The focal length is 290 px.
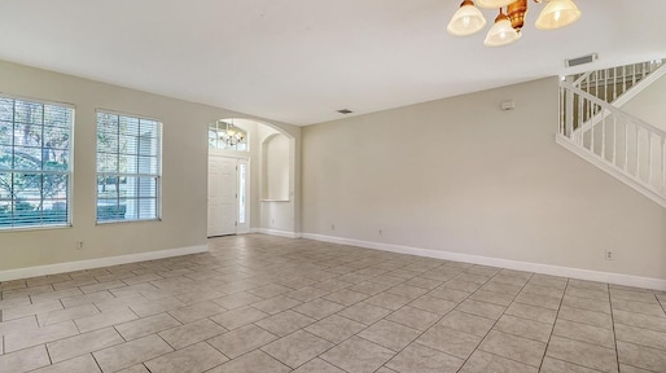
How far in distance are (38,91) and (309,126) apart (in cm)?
459

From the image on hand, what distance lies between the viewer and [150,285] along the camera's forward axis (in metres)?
3.83

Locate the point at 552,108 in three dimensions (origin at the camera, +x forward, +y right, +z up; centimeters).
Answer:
(386, 317, 112)

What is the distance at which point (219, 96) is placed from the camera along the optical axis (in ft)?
17.5

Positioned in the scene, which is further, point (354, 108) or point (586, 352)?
point (354, 108)

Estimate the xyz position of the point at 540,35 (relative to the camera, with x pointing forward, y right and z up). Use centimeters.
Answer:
(285, 220, 158)

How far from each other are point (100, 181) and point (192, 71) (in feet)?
7.74

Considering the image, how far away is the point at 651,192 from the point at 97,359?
5727 mm

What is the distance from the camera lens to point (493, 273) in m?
3.95

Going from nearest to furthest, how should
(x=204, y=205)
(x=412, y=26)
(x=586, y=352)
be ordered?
(x=586, y=352)
(x=412, y=26)
(x=204, y=205)

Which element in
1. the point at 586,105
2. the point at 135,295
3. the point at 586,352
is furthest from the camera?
the point at 586,105

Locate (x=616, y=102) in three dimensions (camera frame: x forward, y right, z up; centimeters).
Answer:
(413, 446, 131)

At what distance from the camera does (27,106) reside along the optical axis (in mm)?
4407

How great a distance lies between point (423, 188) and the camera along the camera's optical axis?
5.27m

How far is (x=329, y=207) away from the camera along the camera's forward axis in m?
6.94

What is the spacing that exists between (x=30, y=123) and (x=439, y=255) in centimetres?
640

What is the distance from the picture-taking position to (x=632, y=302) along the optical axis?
278cm

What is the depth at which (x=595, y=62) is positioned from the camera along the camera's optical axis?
11.2 feet

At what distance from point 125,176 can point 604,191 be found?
7.15 meters

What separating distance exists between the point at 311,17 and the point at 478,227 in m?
3.85

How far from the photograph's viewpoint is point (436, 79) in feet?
13.7

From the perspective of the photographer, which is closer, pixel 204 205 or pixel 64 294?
pixel 64 294

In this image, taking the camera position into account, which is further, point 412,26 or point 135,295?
point 135,295
